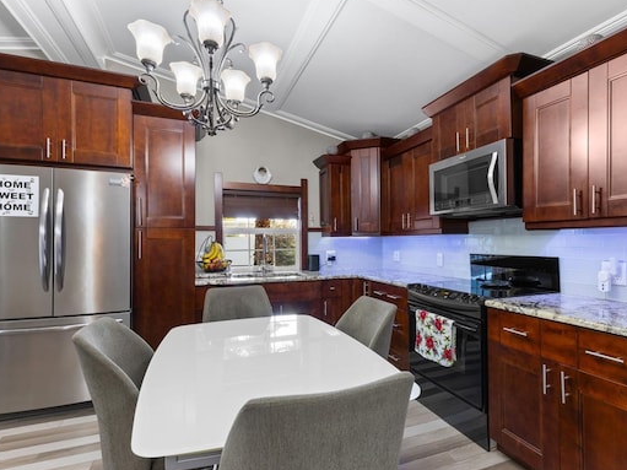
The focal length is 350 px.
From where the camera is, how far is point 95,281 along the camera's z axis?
9.22ft

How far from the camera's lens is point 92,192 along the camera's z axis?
9.29ft

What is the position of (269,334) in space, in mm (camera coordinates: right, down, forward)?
(-225, 523, 1867)

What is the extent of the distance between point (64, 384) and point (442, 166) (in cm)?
334

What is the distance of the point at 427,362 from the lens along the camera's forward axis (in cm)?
260

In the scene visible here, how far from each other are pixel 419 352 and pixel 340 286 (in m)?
1.36

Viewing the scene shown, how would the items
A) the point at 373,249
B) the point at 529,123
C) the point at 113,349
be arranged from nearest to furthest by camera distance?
the point at 113,349 < the point at 529,123 < the point at 373,249

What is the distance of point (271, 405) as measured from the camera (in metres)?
0.70

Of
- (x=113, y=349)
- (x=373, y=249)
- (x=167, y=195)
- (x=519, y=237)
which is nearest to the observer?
(x=113, y=349)

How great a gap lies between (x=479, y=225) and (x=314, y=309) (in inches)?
73.8

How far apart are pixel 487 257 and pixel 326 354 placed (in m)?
2.05

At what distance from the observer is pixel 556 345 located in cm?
165

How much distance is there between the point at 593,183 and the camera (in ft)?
5.87

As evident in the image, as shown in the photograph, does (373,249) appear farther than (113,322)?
Yes

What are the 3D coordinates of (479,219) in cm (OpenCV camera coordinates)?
(147, -14, 303)

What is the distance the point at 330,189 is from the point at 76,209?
8.02 feet

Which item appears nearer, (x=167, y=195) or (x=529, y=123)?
(x=529, y=123)

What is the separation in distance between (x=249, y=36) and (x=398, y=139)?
1876 millimetres

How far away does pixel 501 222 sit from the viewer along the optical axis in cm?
283

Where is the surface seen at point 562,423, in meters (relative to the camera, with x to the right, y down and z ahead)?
(1.21, 0.92, 1.61)

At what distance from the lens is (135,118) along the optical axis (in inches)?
124

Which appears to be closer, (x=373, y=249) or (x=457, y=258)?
(x=457, y=258)

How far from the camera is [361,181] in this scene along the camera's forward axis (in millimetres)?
4090
